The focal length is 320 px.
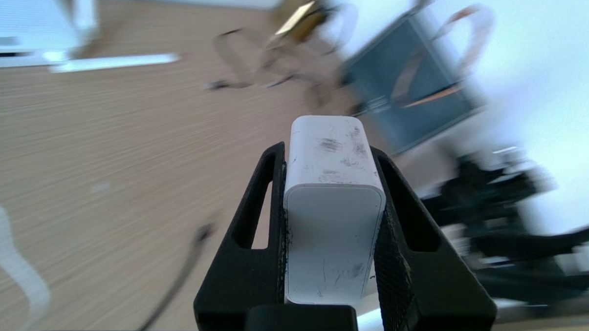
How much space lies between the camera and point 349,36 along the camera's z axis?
99.6 centimetres

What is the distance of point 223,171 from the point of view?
1.775ft

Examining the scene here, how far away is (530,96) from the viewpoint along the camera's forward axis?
777 millimetres

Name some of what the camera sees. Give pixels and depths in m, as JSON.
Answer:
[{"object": "adapter", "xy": [333, 204], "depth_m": 0.092}]

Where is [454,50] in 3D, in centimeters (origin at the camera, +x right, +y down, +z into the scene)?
(41.8, -30.1, 82.3)

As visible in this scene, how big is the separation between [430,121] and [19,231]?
2.932ft

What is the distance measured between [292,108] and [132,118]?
39.1cm

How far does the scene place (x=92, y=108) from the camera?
17.38 inches

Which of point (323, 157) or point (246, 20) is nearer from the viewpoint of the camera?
point (323, 157)

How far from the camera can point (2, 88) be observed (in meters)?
0.379

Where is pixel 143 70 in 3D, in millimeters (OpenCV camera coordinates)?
(-252, -159, 534)

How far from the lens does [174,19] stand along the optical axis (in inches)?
25.50

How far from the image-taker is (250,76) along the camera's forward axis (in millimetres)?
733

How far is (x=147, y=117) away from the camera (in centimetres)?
49.3

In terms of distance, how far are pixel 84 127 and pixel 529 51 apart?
3.067 feet

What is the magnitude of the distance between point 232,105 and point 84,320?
1.423ft

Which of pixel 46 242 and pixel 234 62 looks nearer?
pixel 46 242

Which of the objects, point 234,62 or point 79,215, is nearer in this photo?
point 79,215
